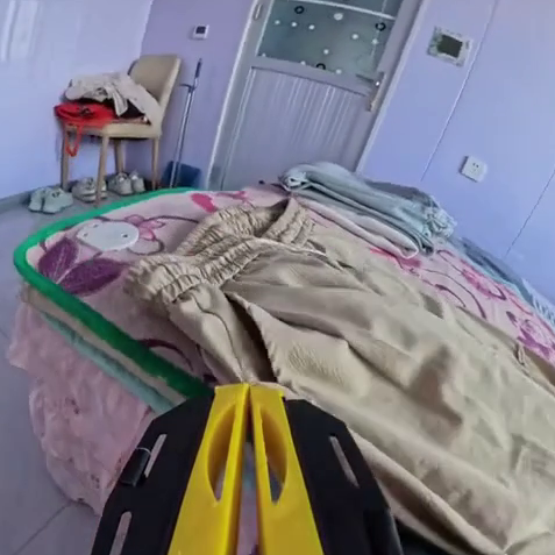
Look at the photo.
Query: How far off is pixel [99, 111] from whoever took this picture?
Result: Roughly 5.9 ft from the viewpoint.
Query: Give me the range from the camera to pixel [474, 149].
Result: 5.3 ft or so.
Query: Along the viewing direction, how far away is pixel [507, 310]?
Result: I'd estimate 2.8 ft.
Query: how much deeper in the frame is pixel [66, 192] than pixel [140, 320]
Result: Roughly 6.1 ft farther from the camera.
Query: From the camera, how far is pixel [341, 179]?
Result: Roughly 2.6 ft.
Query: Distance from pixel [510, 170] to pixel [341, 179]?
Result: That's roughly 4.6 ft.
